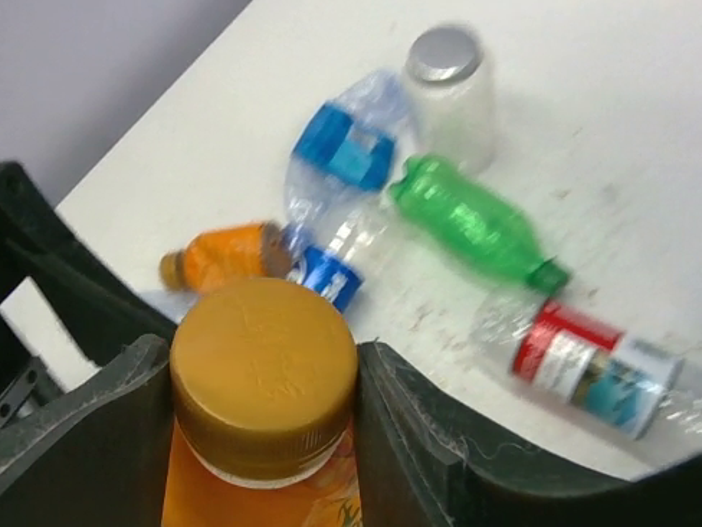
**Question:** How far into the scene is the spot at pixel x=64, y=252, counting from the camera, in millimeters?
**Answer:** About 249 mm.

**Question:** Find which of the spot at pixel x=312, y=163 and the spot at pixel x=256, y=53 lies farther from the camera.
**Answer:** The spot at pixel x=256, y=53.

**Question:** Which is nearer to the camera, would you say: the spot at pixel x=183, y=222 or the spot at pixel x=245, y=413?
**Answer:** The spot at pixel x=245, y=413.

**Question:** Distance to the spot at pixel x=176, y=192 exceeds distance to the spot at pixel x=184, y=357 by how much, in millimeters?
**Answer:** About 535 mm.

**Question:** How far apart, point to point, are the spot at pixel x=184, y=357 and the spot at pixel x=245, y=413, in millimeters?
**Answer:** About 18 mm.

**Question:** How far would I have to move to get from the spot at pixel x=183, y=222 to the spot at pixel x=256, y=53 in a straight line, in millimeters?
**Answer:** About 228 mm.

